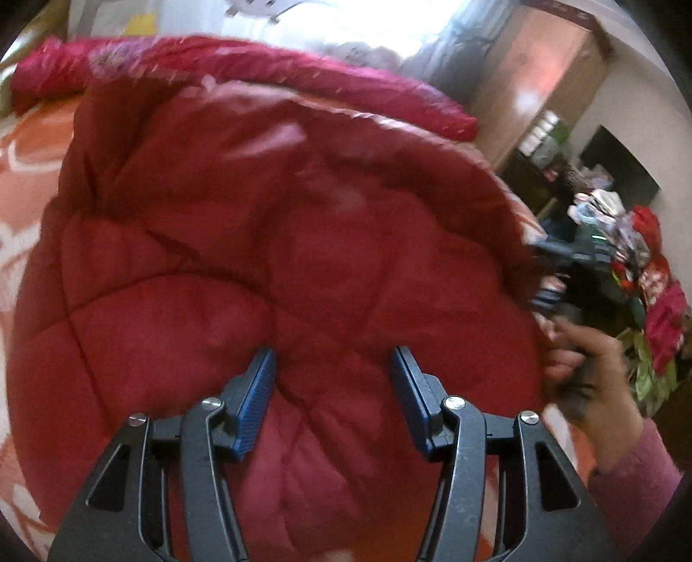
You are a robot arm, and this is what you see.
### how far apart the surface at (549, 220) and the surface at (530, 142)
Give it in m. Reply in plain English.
Best guess: 0.6 m.

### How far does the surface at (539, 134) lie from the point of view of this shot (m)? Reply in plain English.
Maybe 1.2 m.

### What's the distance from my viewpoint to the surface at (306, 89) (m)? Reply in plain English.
It's 0.6 m away.

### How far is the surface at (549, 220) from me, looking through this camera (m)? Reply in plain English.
Close to 1.3 m.

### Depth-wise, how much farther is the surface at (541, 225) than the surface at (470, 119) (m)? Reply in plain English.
The surface at (541, 225) is 0.6 m farther back.

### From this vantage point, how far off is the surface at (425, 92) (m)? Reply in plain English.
Maybe 0.8 m.

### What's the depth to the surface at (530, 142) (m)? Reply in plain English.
1.3 m.

